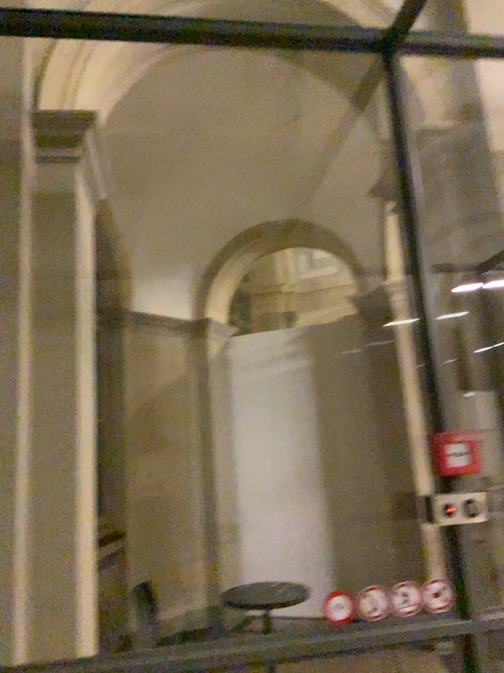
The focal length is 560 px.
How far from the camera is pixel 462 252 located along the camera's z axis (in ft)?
8.88

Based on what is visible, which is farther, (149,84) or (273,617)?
(149,84)

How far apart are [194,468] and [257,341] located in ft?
1.46

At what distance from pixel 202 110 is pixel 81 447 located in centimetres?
333

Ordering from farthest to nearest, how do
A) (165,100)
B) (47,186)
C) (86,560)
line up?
(165,100) > (47,186) > (86,560)

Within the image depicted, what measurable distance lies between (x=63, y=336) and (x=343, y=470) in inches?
47.3

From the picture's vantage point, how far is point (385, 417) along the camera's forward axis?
1798mm

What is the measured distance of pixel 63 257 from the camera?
7.48ft

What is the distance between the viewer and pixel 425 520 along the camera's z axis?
1.73 meters

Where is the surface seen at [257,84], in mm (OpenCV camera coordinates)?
(47, -1789, 4082)

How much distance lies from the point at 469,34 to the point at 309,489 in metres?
1.85

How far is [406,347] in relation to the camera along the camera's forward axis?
1.87 m

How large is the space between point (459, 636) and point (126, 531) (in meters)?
1.07

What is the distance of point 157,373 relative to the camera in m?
1.77

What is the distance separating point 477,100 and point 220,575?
2.45 m

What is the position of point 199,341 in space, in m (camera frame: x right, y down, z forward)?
(-0.16, 0.04, 1.78)

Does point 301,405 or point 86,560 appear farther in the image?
point 86,560

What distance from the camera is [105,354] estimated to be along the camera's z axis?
232 centimetres

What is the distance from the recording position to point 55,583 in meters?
2.05

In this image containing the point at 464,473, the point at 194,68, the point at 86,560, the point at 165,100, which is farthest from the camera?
the point at 165,100

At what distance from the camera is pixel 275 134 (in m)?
4.75

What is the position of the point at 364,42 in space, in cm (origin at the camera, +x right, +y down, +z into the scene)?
(44, -111, 216)

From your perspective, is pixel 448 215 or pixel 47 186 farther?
pixel 448 215
